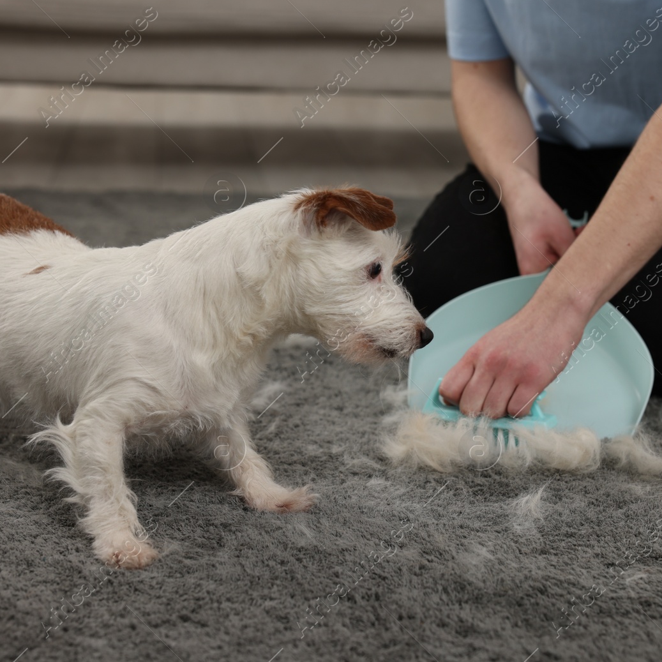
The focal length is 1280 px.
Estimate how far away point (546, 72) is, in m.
1.389
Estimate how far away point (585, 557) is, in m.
1.016
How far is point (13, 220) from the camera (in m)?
1.156
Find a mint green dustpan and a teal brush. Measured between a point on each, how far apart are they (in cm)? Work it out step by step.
Mint green dustpan: pixel (576, 389), depth ≈ 125.3 cm
Teal brush: pixel (495, 424), depth ≈ 114.4 cm
Difference across the image ≈ 9.5 cm
Depth difference = 125.3 - 114.4 = 10.9 cm
Straight-line distance = sqrt(difference across the image^2 + depth difference^2) = sqrt(9.5^2 + 10.9^2) = 14.5 cm
